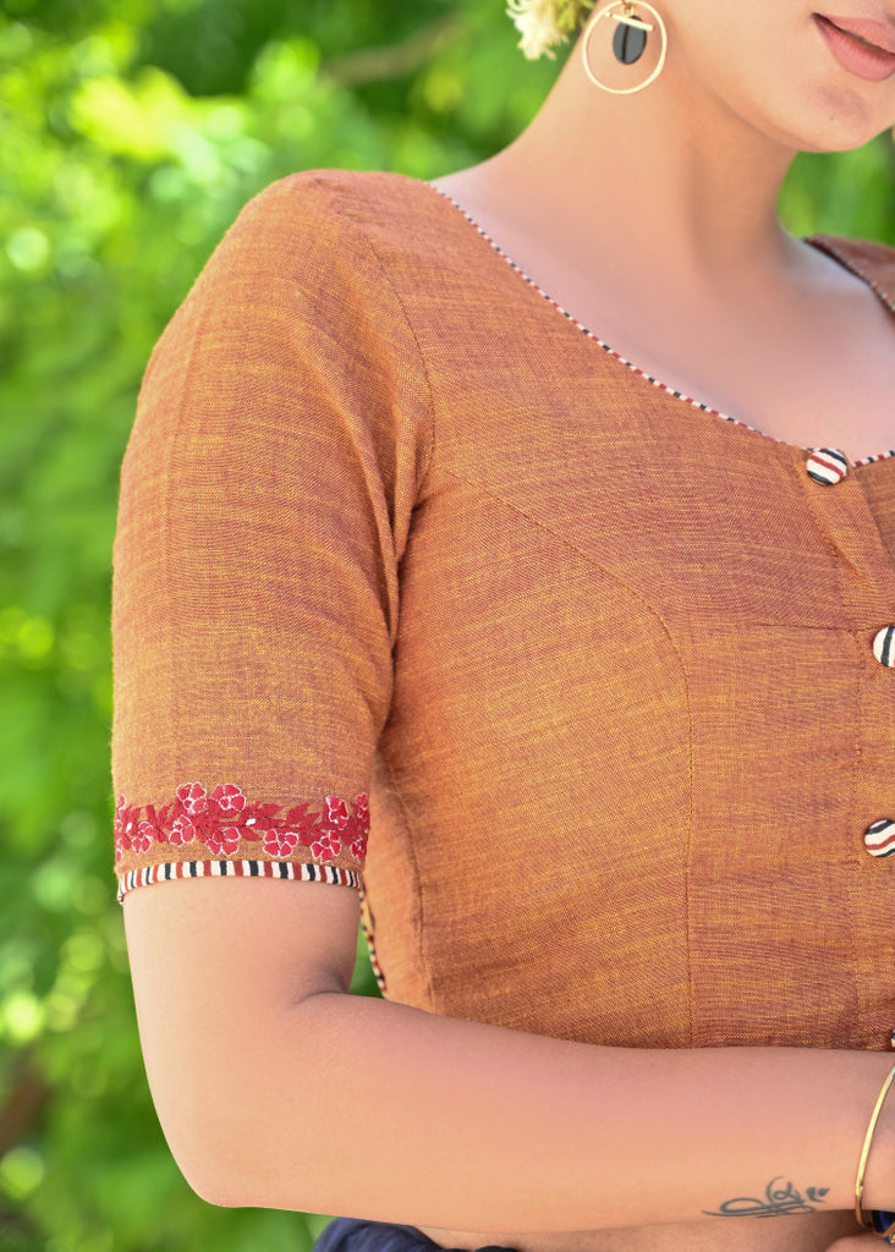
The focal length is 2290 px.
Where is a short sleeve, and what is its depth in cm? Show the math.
Position in the image: (267, 552)
Endpoints: (226, 872), (312, 175)
Size in pixels = sqrt((312 - 226)^2 + (872 - 175)^2) = 702 px
Physical size: about 26.5 cm
Distance from the camera = focal length * physical size / size in pixels = 2290 * 26.5 / 702 = 86.4 cm
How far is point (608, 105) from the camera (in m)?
1.073
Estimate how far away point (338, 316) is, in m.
0.908
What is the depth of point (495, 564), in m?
0.902
